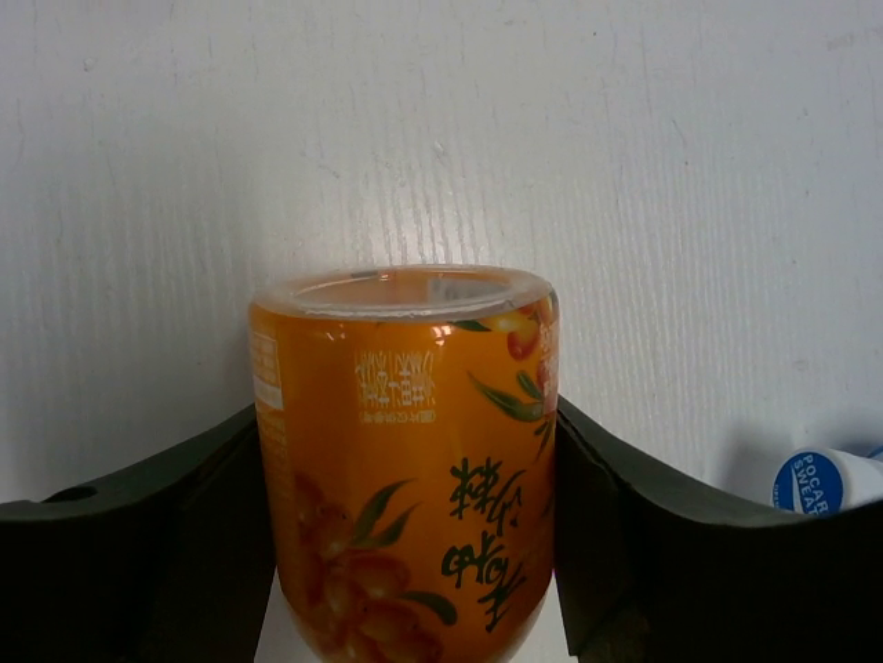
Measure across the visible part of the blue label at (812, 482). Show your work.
Actual span: about 1.9 cm
Edges: (776, 478), (843, 487)
Span in the image = sqrt((843 - 776)^2 + (487 - 478)^2) = 68 px
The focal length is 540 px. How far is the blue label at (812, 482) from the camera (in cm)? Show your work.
Distance from the camera = focal length * actual span / span in the image = 540 * 1.9 / 68 = 15.1 cm
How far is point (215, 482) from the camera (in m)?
0.083
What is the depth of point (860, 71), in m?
0.197
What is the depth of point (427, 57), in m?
0.161
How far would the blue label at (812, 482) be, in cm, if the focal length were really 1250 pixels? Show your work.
Distance from the camera = focal length * actual span / span in the image = 1250 * 1.9 / 68 = 34.9 cm
